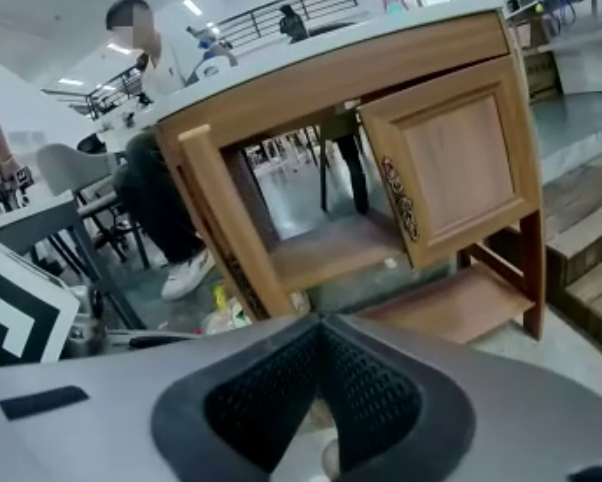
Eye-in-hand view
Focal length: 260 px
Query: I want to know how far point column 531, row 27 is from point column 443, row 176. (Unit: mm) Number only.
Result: 2395
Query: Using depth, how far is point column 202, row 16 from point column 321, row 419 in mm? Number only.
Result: 6933
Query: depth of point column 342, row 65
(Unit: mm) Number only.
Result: 292
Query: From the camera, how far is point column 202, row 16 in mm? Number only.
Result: 4401
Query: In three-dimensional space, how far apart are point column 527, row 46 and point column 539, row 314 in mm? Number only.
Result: 2281
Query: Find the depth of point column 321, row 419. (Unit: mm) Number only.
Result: 574
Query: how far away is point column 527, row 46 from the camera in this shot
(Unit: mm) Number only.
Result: 1291
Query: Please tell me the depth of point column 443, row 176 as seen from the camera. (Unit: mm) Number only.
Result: 353
